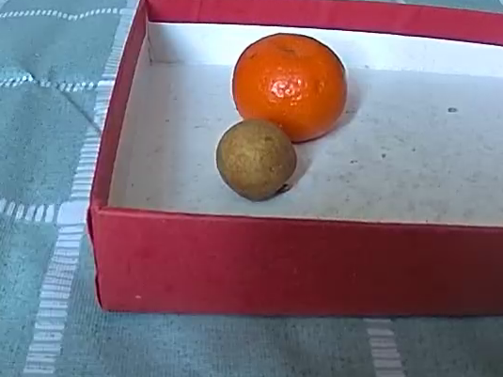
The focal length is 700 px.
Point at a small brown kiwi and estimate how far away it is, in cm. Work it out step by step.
Pixel: (255, 154)
Endpoints: (231, 128), (280, 190)
Size in pixels = √((280 - 231)² + (190 - 128)²) = 79 px
Physical size ≈ 2.6 cm
Distance = focal length × physical size / size in pixels = 700 × 2.6 / 79 = 23.0 cm
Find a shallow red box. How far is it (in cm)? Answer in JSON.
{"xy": [474, 166], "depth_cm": 26.2}
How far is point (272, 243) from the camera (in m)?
0.173
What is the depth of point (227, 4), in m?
0.322
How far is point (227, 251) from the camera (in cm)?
17.5
